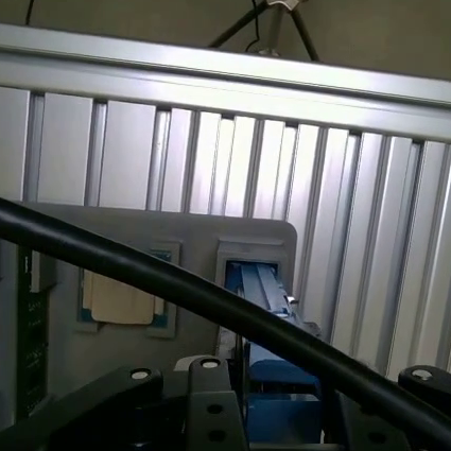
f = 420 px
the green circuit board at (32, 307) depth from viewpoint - 25 centimetres
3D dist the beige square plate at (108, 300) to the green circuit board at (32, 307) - 5 centimetres
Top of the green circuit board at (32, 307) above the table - 3 centimetres
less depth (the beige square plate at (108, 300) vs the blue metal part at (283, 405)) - the blue metal part
